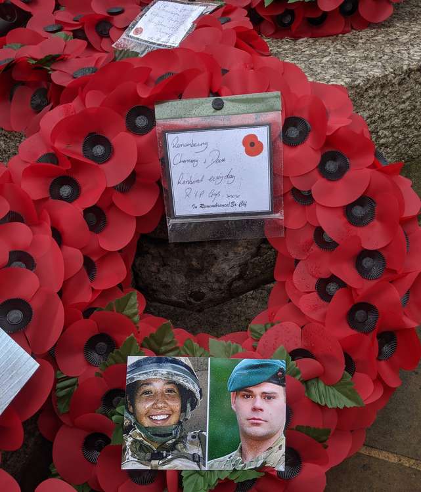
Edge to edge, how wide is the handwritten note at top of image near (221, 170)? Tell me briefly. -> roughly 10 cm
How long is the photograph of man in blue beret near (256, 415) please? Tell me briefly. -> About 10 cm.
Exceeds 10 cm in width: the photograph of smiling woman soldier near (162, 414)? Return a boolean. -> False
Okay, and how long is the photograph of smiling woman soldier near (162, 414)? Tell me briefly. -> I'd guess 11 cm.
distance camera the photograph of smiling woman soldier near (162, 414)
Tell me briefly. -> The camera is 89 cm from the photograph of smiling woman soldier near (162, 414).
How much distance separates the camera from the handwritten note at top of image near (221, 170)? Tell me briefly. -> Approximately 98 cm.
